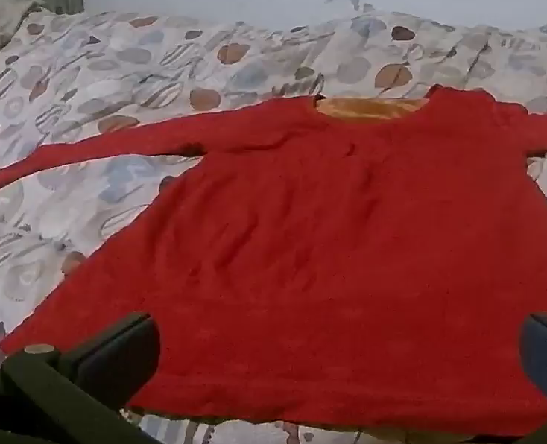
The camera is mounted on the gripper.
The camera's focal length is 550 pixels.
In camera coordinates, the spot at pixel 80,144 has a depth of 77 cm.
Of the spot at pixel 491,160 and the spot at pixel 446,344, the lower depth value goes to the spot at pixel 446,344.
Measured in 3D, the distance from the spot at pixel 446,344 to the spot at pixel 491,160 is 30 cm.
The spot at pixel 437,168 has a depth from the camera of 53 cm.
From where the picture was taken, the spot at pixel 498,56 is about 86 cm away.
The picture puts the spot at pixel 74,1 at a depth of 208 cm.
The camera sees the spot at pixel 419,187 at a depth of 49 cm.
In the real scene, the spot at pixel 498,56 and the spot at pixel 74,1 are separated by 183 cm, point to point.
